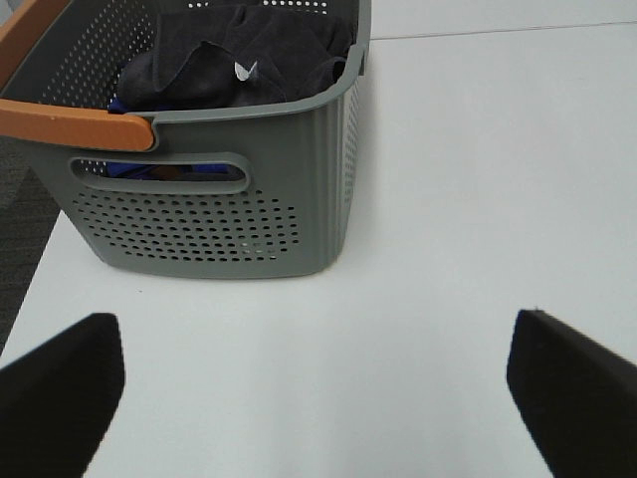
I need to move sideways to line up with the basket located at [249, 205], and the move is 5 centimeters to the left.
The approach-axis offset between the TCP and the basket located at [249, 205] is 23 centimeters.
